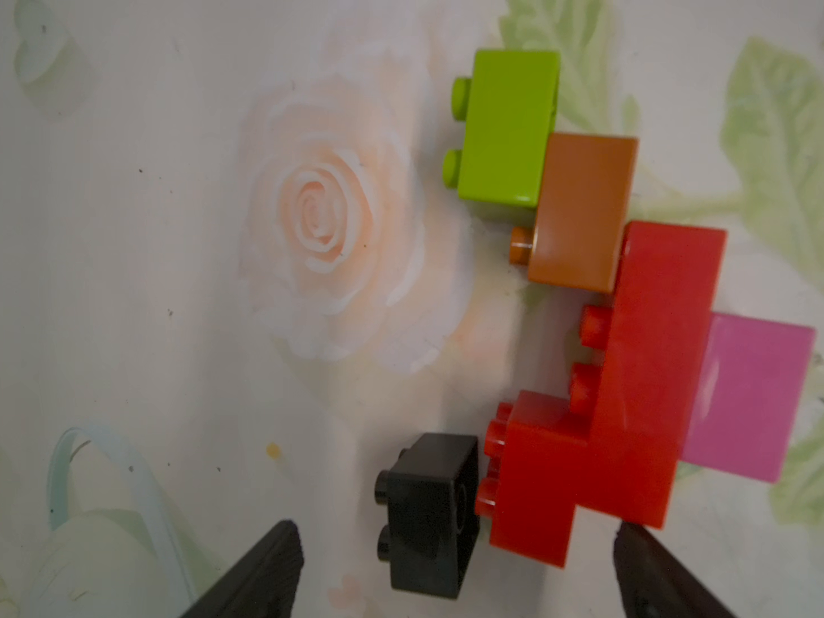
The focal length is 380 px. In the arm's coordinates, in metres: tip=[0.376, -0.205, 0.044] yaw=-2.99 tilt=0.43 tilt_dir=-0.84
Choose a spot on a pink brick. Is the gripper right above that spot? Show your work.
Pink brick: at (753, 399)
Going straight down, the gripper lands at: (472, 514)
Error right in the image ≈ 0.064 m
Error up in the image ≈ 0.036 m
Image right, in the arm's axes = (cos(yaw), sin(yaw)) = (cos(-2.99), sin(-2.99)) = (-0.989, -0.151)
Image up, in the arm's axes = (-sin(yaw), cos(yaw)) = (0.151, -0.989)
Move = error right × image right + error up × image up = 0.064 × (-0.989, -0.151) + 0.036 × (0.151, -0.989) = (-0.058, -0.045) m
Goal = tip + move = (0.376, -0.205) + (-0.058, -0.045) = (0.318, -0.250) m
Distance to move = √((-0.058)² + (-0.045)²) = 0.073 m
Lined up (within 0.02 m)? 0.073 ≥ 0.02, so no
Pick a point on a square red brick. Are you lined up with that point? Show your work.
Square red brick: at (536, 498)
Going straight down, the gripper lands at: (472, 514)
Error right in the image ≈ 0.017 m
Error up in the image ≈ 0.007 m
Image right, in the arm's axes = (cos(yaw), sin(yaw)) = (cos(-2.99), sin(-2.99)) = (-0.989, -0.151)
Image up, in the arm's axes = (-sin(yaw), cos(yaw)) = (0.151, -0.989)
Move = error right × image right + error up × image up = 0.017 × (-0.989, -0.151) + 0.007 × (0.151, -0.989) = (-0.016, -0.009) m
Goal = tip + move = (0.376, -0.205) + (-0.016, -0.009) = (0.360, -0.214) m
Distance to move = √((-0.016)² + (-0.009)²) = 0.018 m
Lined up (within 0.02 m)? 0.018 < 0.02, so yes
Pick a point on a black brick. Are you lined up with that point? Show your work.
Black brick: at (434, 515)
Going straight down, the gripper lands at: (472, 514)
Error right in the image ≈ -0.010 m
Error up in the image ≈ 0.000 m
Image right, in the arm's axes = (cos(yaw), sin(yaw)) = (cos(-2.99), sin(-2.99)) = (-0.989, -0.151)
Image up, in the arm's axes = (-sin(yaw), cos(yaw)) = (0.151, -0.989)
Move = error right × image right + error up × image up = -0.010 × (-0.989, -0.151) + 0.000 × (0.151, -0.989) = (0.010, 0.002) m
Goal = tip + move = (0.376, -0.205) + (0.010, 0.002) = (0.386, -0.203) m
Distance to move = √(0.010² + 0.002²) = 0.010 m
Lined up (within 0.02 m)? 0.010 < 0.02, so yes
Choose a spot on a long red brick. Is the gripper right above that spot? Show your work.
Long red brick: at (657, 362)
Going straight down, the gripper lands at: (472, 514)
Error right in the image ≈ 0.044 m
Error up in the image ≈ 0.043 m
Image right, in the arm's axes = (cos(yaw), sin(yaw)) = (cos(-2.99), sin(-2.99)) = (-0.989, -0.151)
Image up, in the arm's axes = (-sin(yaw), cos(yaw)) = (0.151, -0.989)
Move = error right × image right + error up × image up = 0.044 × (-0.989, -0.151) + 0.043 × (0.151, -0.989) = (-0.037, -0.049) m
Goal = tip + move = (0.376, -0.205) + (-0.037, -0.049) = (0.339, -0.254) m
Distance to move = √((-0.037)² + (-0.049)²) = 0.061 m
Lined up (within 0.02 m)? 0.061 ≥ 0.02, so no
